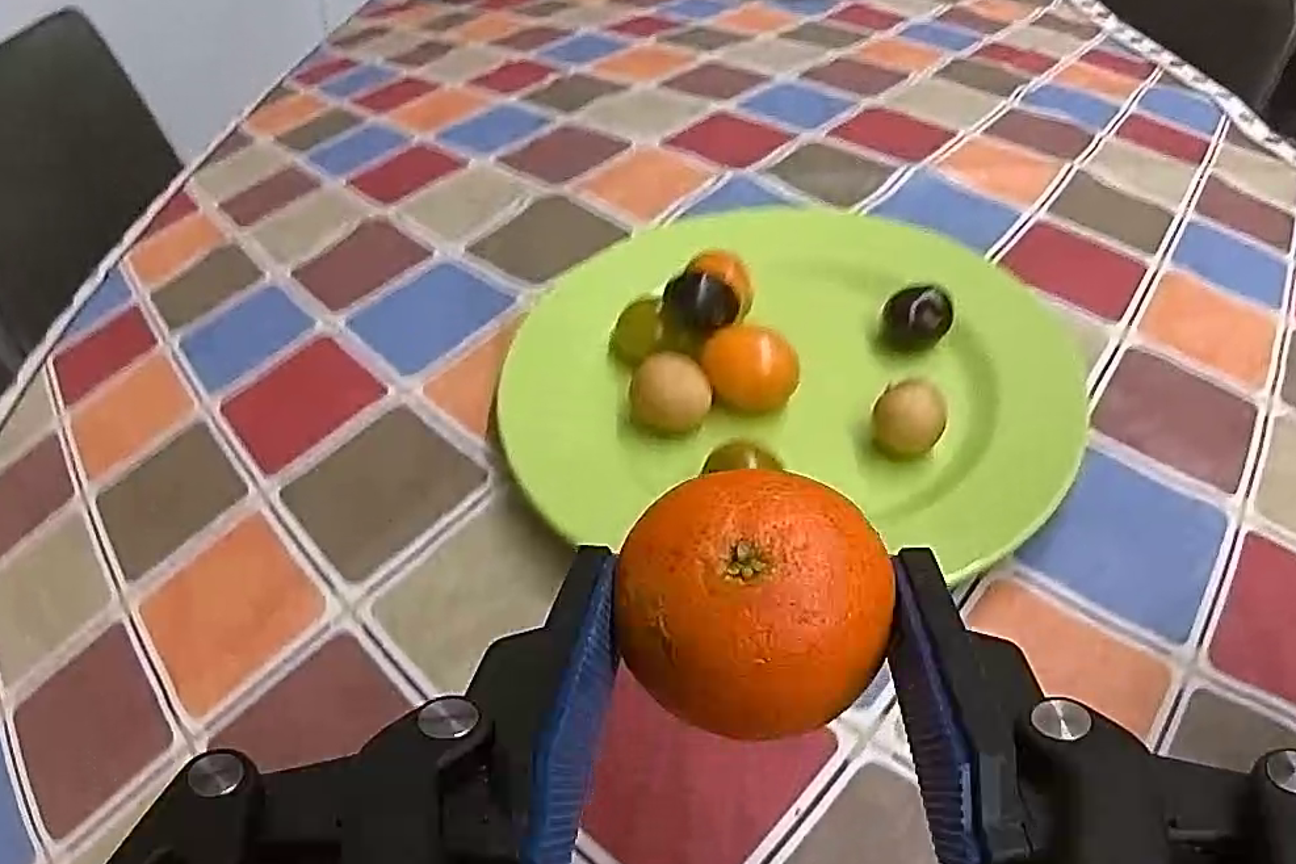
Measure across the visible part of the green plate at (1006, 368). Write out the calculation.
Physical size: about 22.0 cm
Edges: (507, 356), (1085, 416)
Size in pixels = sqrt((1085 - 507)^2 + (416 - 356)^2) = 581 px
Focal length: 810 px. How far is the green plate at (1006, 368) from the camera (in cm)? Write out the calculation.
Distance = focal length * physical size / size in pixels = 810 * 22.0 / 581 = 30.7 cm
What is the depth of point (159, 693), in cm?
20.4
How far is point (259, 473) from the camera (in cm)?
28.5
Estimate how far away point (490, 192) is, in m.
0.455
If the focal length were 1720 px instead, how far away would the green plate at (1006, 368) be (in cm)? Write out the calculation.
Distance = focal length * physical size / size in pixels = 1720 * 22.0 / 581 = 65.1 cm
